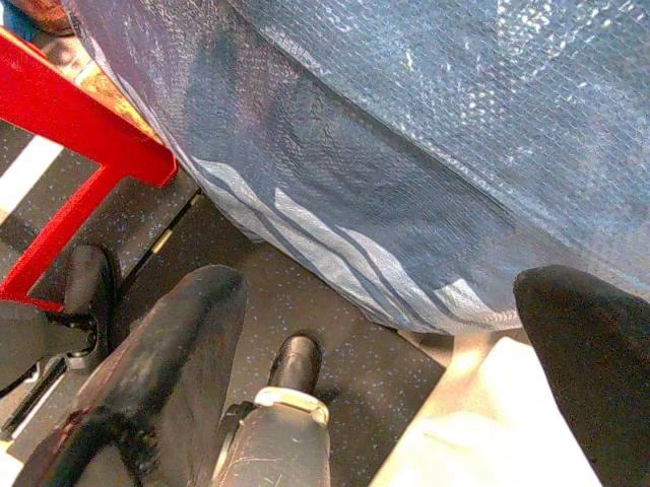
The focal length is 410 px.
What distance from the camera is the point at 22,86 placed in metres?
0.359

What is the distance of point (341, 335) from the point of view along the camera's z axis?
615 millimetres

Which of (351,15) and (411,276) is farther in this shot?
(411,276)

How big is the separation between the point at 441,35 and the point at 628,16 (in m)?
0.045

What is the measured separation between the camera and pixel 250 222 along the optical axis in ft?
1.173

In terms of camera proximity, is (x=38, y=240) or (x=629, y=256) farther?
(x=38, y=240)

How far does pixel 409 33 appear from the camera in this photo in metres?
0.126

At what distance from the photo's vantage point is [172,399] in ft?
0.190

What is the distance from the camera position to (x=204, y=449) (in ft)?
0.235

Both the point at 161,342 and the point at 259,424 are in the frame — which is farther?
the point at 259,424

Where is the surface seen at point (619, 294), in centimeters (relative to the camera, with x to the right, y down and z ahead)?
(5.5, 1.0, 7.6)

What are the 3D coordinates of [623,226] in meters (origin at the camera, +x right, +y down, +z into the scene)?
(0.101, -0.004, 0.139)

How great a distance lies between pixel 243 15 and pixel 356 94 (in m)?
0.052

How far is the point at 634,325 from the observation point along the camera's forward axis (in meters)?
0.067

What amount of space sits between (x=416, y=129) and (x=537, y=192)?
1.88 inches

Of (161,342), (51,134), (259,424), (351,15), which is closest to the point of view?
(161,342)

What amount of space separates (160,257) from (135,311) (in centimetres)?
8.9

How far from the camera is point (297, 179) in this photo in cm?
23.5

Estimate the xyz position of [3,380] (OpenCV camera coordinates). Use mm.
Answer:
(-294, 130, 374)

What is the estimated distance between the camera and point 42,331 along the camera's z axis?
43.2 centimetres

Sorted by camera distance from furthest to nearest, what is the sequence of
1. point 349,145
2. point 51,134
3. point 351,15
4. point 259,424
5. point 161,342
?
point 51,134 → point 259,424 → point 349,145 → point 351,15 → point 161,342

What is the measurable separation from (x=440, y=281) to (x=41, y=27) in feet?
2.593

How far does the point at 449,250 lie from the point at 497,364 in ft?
0.515
